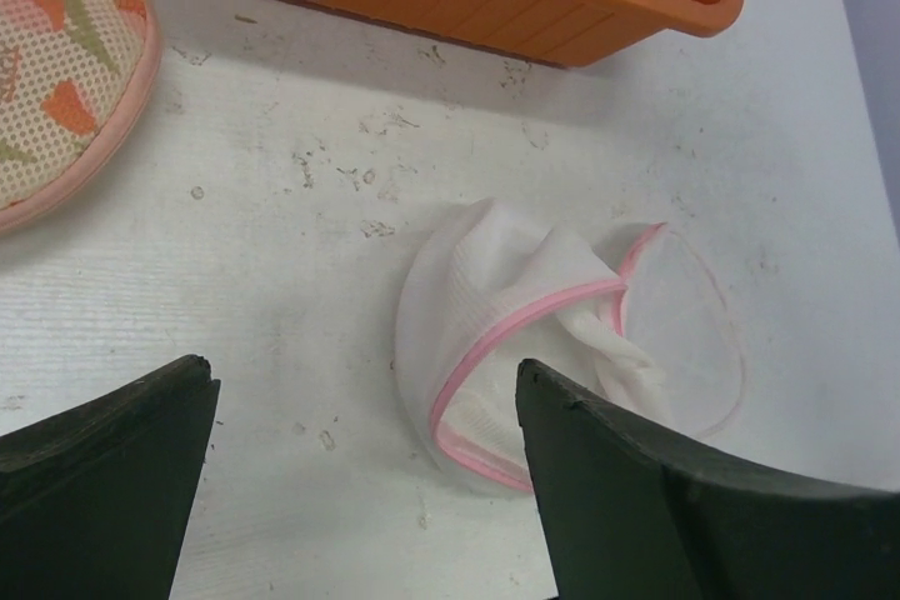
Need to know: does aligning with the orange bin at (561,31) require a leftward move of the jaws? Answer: no
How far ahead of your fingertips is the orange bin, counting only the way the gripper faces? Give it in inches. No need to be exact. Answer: 11
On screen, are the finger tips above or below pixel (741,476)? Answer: above
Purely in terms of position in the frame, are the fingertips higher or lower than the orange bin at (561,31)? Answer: lower
